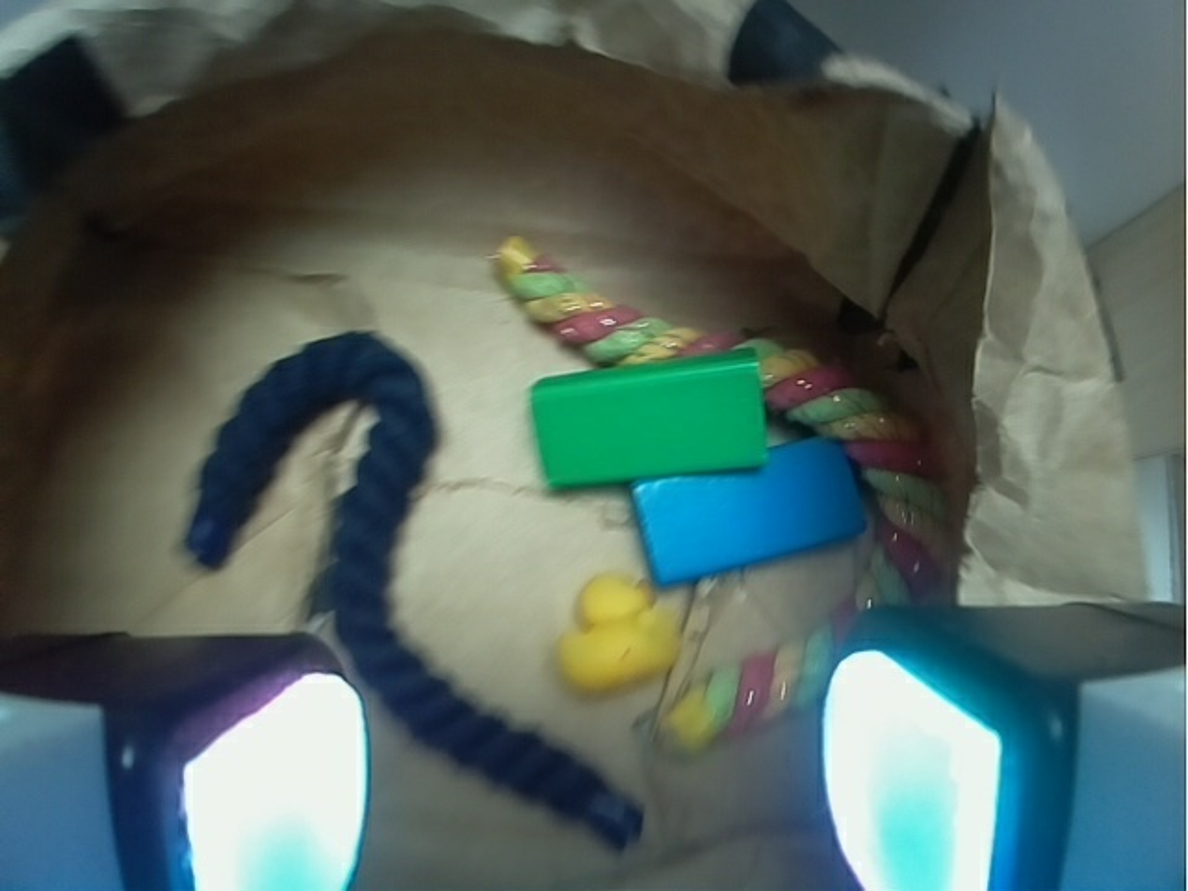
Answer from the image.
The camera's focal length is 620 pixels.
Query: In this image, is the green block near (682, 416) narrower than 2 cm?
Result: No
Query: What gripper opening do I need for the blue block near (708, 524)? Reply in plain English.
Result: The estimated width of the blue block near (708, 524) is 2.6 cm.
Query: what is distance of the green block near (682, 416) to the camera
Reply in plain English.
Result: The estimated depth of the green block near (682, 416) from the camera is 17.1 cm.
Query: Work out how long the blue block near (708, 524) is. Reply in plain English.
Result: Taking its longest dimension, the blue block near (708, 524) measures about 6.4 cm.
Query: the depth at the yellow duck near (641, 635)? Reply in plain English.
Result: The distance from the camera to the yellow duck near (641, 635) is 17.1 cm.
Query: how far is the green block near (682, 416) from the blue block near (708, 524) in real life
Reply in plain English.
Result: From the blue block near (708, 524) to the green block near (682, 416) it is 3.1 cm.
